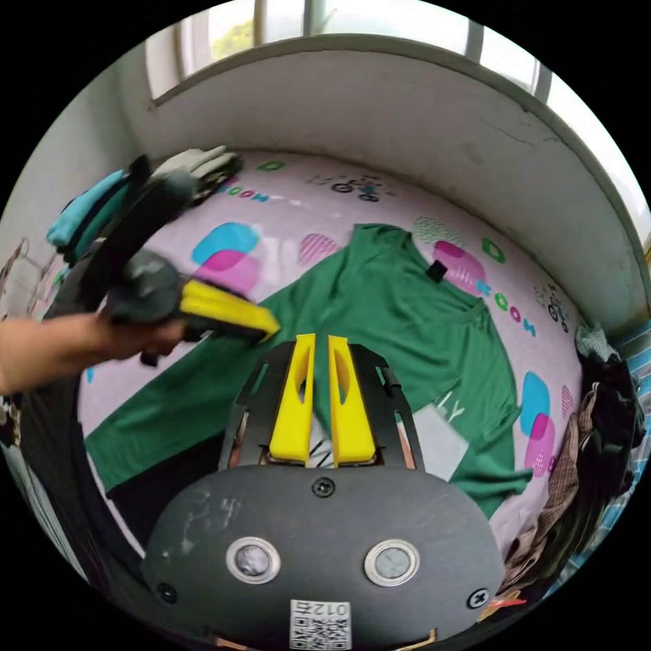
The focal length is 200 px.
The camera sees the point at (363, 436) at a depth of 0.061 m.
Seen from the camera, the point at (274, 378) lies at a depth of 0.083 m.
Straight-line distance, the point at (251, 494) to the point at (363, 436): 0.041 m.
Of the point at (366, 494) and the point at (192, 238), the one sitting further away is the point at (192, 238).
The point at (312, 258) lies at roughly 0.308 m from the camera.
The offset in depth of the point at (372, 385) relative to the point at (251, 494) is 0.044 m.
